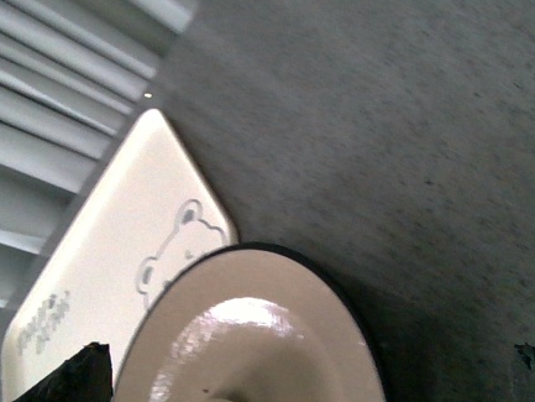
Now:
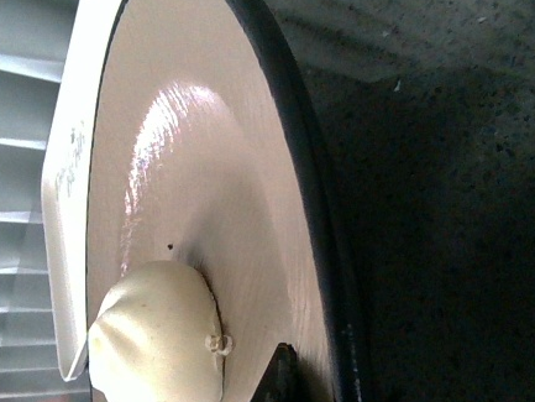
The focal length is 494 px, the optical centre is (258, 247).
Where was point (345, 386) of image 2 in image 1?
on the gripper
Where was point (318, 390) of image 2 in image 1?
on the gripper
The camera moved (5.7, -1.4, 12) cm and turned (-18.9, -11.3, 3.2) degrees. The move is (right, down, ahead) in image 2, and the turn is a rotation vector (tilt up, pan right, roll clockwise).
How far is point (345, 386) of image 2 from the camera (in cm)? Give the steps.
Match in image 1: it moves with the camera, so can't triangulate
Depth ≈ 6.7 cm
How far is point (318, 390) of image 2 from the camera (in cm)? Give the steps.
Match in image 1: it moves with the camera, so can't triangulate
Depth ≈ 7.7 cm
